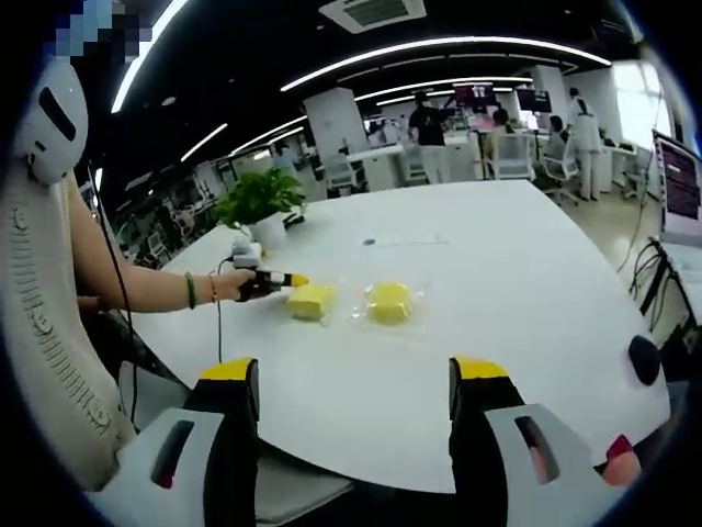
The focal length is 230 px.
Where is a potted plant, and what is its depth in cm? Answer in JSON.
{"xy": [255, 203], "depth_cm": 76.9}
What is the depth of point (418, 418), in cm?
24.6
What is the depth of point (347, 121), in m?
5.344
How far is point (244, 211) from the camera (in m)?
0.824
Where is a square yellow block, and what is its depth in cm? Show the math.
Location: (388, 299)
Edges: (368, 303), (410, 303)
Span in pixels = 410 - 368 = 42 px
Real span ≈ 8.0 cm
Depth = focal length * real span / span in pixels = 230 * 8.0 / 42 = 43.8 cm
